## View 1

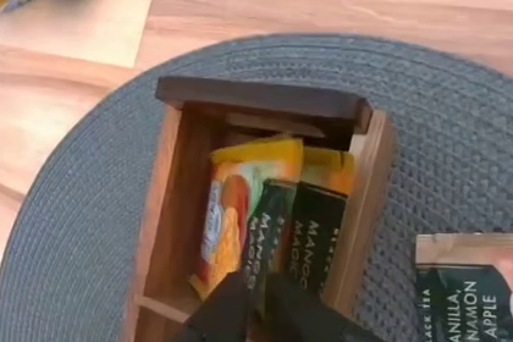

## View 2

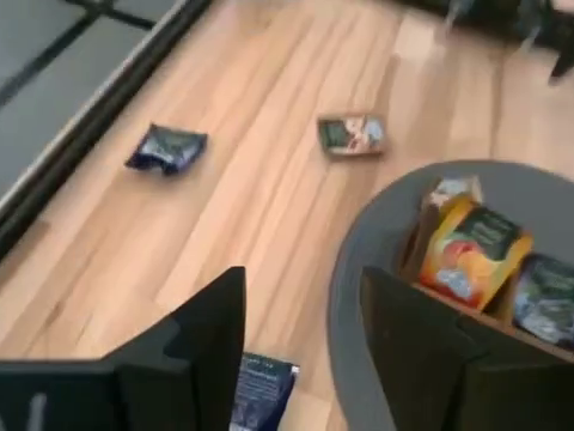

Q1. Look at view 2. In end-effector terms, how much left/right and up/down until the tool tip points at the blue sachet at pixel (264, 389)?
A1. 14 mm to the left and 153 mm down, then it's aligned.

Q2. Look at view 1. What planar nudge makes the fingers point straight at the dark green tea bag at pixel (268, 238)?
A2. The move is 4 mm to the right and 9 mm up.

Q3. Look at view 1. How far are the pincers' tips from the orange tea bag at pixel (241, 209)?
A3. Roughly 33 mm.

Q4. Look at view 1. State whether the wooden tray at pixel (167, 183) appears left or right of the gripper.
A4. Left.

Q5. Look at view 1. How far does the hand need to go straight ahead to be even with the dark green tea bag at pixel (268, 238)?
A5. 15 mm or so.

